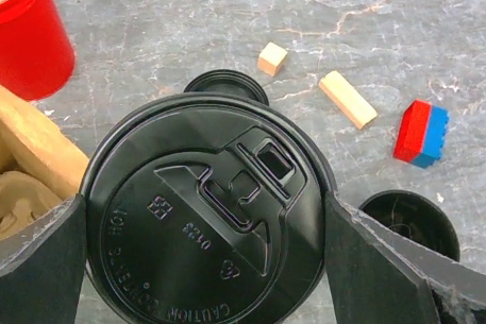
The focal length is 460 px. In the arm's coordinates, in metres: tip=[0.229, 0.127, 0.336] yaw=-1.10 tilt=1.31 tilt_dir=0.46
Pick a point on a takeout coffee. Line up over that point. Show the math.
Takeout coffee: pixel (205, 218)
Spot straight below the gripper: (206, 207)
Gap right in the picture ≈ -0.001 m
Gap up in the picture ≈ -0.004 m
Picture right, in the arm's axes = (cos(yaw), sin(yaw)) = (cos(-1.10), sin(-1.10)) = (0.454, -0.891)
Picture up, in the arm's axes = (-sin(yaw), cos(yaw)) = (0.891, 0.454)
Move = gap right × picture right + gap up × picture up = -0.001 × (0.454, -0.891) + (-0.004) × (0.891, 0.454) = (-0.004, -0.001) m
Goal = tip + move = (0.229, 0.127) + (-0.004, -0.001) = (0.225, 0.126) m
Length of the move = √((-0.004)² + (-0.001)²) = 0.004 m
Lined up before the move (within 0.02 m)? 0.004 < 0.02, so yes
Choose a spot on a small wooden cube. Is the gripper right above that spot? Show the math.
Small wooden cube: pixel (272, 58)
Spot straight below the gripper: (206, 207)
Gap right in the picture ≈ 0.080 m
Gap up in the picture ≈ 0.280 m
Picture right, in the arm's axes = (cos(yaw), sin(yaw)) = (cos(-1.10), sin(-1.10)) = (0.454, -0.891)
Picture up, in the arm's axes = (-sin(yaw), cos(yaw)) = (0.891, 0.454)
Move = gap right × picture right + gap up × picture up = 0.080 × (0.454, -0.891) + 0.280 × (0.891, 0.454) = (0.286, 0.056) m
Goal = tip + move = (0.229, 0.127) + (0.286, 0.056) = (0.515, 0.183) m
Length of the move = √(0.286² + 0.056²) = 0.291 m
Lined up (within 0.02 m)? 0.291 ≥ 0.02, so no
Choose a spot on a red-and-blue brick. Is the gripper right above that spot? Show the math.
Red-and-blue brick: pixel (420, 133)
Spot straight below the gripper: (206, 207)
Gap right in the picture ≈ 0.236 m
Gap up in the picture ≈ 0.182 m
Picture right, in the arm's axes = (cos(yaw), sin(yaw)) = (cos(-1.10), sin(-1.10)) = (0.454, -0.891)
Picture up, in the arm's axes = (-sin(yaw), cos(yaw)) = (0.891, 0.454)
Move = gap right × picture right + gap up × picture up = 0.236 × (0.454, -0.891) + 0.182 × (0.891, 0.454) = (0.269, -0.128) m
Goal = tip + move = (0.229, 0.127) + (0.269, -0.128) = (0.498, -0.001) m
Length of the move = √(0.269² + (-0.128)²) = 0.298 m
Lined up (within 0.02 m)? 0.298 ≥ 0.02, so no
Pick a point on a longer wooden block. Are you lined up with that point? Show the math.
Longer wooden block: pixel (348, 99)
Spot straight below the gripper: (206, 207)
Gap right in the picture ≈ 0.167 m
Gap up in the picture ≈ 0.233 m
Picture right, in the arm's axes = (cos(yaw), sin(yaw)) = (cos(-1.10), sin(-1.10)) = (0.454, -0.891)
Picture up, in the arm's axes = (-sin(yaw), cos(yaw)) = (0.891, 0.454)
Move = gap right × picture right + gap up × picture up = 0.167 × (0.454, -0.891) + 0.233 × (0.891, 0.454) = (0.283, -0.043) m
Goal = tip + move = (0.229, 0.127) + (0.283, -0.043) = (0.512, 0.084) m
Length of the move = √(0.283² + (-0.043)²) = 0.286 m
Lined up (within 0.02 m)? 0.286 ≥ 0.02, so no
